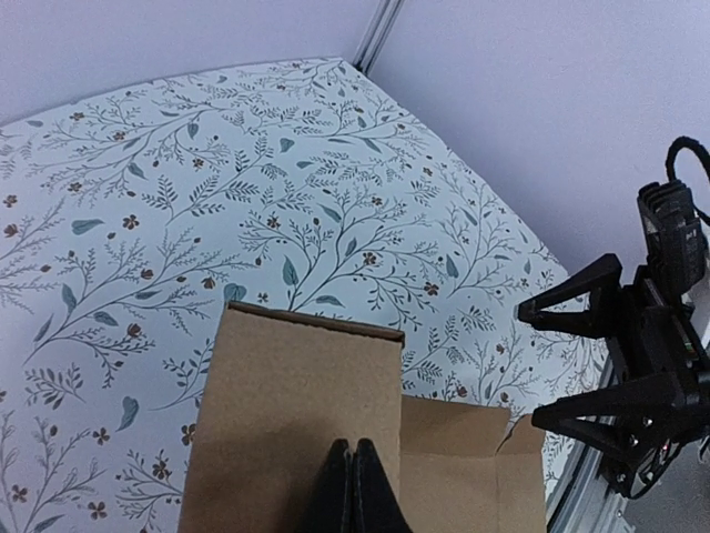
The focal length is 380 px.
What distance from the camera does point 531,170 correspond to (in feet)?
1.889

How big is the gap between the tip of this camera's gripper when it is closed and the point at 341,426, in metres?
0.011

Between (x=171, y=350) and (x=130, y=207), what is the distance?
0.501 feet

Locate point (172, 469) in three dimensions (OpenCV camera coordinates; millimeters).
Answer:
(-126, 146, 218)

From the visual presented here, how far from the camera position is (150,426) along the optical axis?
0.751ft

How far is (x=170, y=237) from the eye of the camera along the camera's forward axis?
0.322 m

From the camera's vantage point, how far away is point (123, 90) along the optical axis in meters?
0.409

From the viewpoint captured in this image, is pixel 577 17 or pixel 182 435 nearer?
pixel 182 435

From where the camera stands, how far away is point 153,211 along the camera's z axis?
1.079 ft

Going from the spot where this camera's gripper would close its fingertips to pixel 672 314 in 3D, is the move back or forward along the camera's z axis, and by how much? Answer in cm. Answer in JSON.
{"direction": "forward", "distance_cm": 6.9}

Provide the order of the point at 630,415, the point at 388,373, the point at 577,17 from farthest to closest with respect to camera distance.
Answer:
the point at 577,17, the point at 630,415, the point at 388,373

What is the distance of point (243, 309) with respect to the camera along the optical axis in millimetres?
116

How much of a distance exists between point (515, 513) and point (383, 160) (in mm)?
451

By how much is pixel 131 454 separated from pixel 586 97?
2.258ft

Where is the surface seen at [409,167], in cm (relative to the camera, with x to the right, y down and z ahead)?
(8.3, -13.3, 52.2)

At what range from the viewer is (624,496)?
323 mm

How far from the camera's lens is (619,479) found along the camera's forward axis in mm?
327

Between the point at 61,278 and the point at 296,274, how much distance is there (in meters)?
0.217

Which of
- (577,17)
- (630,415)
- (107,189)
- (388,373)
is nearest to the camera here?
(388,373)

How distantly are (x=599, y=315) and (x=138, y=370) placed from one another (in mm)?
340

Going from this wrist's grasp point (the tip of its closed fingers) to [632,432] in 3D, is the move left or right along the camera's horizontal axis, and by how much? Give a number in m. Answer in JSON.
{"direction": "right", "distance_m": 0.154}

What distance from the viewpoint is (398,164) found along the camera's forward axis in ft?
1.695

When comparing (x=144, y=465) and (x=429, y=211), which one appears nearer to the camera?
(x=144, y=465)

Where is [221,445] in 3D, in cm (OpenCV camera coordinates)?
(-3.5, 5.0, 9.0)

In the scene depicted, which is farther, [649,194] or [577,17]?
[577,17]

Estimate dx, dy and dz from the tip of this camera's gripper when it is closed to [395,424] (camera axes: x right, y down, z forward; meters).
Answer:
(0.013, -0.004, 0.013)

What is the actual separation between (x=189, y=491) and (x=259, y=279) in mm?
260
